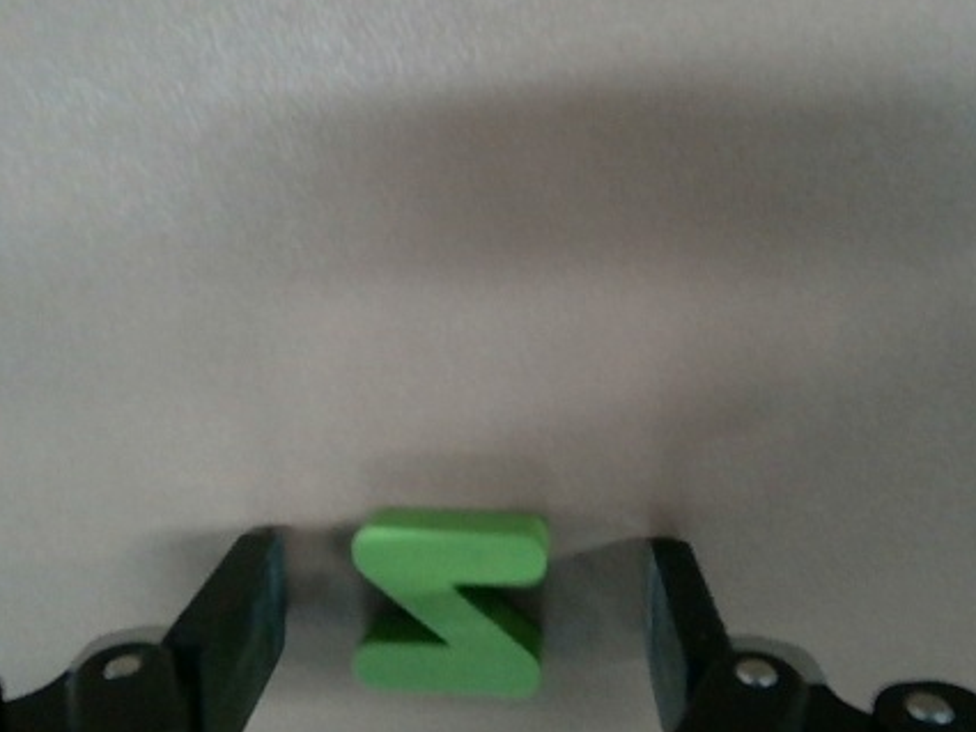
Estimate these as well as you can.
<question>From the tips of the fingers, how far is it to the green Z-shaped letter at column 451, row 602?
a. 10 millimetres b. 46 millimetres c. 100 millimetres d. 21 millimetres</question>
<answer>d</answer>
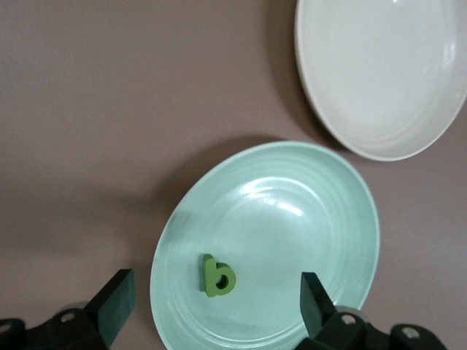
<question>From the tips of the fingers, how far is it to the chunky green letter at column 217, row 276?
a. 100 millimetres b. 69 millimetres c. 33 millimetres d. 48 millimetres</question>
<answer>d</answer>
